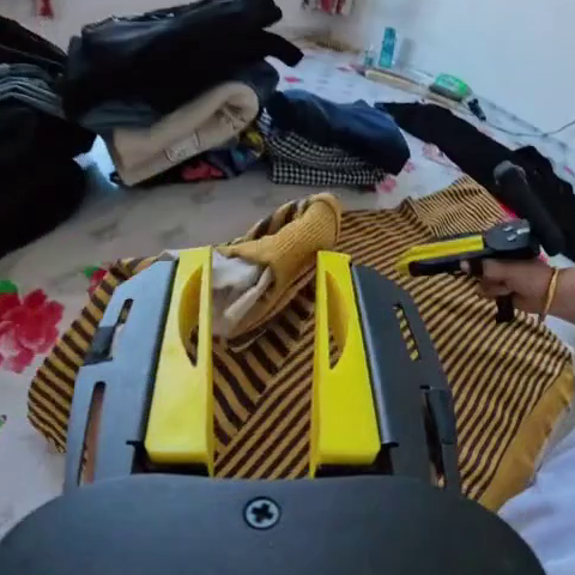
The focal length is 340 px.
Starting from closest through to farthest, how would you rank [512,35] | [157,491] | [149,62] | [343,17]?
[157,491] < [149,62] < [512,35] < [343,17]

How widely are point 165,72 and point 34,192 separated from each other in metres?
0.286

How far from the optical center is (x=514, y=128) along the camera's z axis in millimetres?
1369

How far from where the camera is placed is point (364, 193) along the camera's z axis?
73.1cm

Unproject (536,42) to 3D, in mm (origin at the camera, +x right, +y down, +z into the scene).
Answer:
(1292, -1182, 1132)

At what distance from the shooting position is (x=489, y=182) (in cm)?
87.9

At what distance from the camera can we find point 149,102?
1.446 ft

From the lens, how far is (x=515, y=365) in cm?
46.5

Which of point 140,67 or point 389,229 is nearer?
point 140,67

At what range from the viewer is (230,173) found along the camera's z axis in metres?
0.668

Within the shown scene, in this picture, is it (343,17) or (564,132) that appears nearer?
(564,132)

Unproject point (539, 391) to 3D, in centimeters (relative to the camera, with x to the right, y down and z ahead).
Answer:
(39.9, 17.4, 44.0)

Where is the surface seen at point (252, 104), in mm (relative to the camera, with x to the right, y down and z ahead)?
(-60, -317, 530)

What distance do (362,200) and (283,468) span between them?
21.96 inches

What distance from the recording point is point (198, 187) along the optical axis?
64.3 cm

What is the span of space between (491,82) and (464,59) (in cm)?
20.5

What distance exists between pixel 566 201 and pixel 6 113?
4.604 ft

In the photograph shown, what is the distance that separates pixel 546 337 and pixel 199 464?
667 mm

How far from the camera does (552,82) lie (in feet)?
3.909

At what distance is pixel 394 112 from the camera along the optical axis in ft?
3.640

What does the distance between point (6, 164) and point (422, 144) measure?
1106mm

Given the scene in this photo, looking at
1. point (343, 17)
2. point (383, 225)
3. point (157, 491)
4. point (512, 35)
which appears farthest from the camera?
point (343, 17)
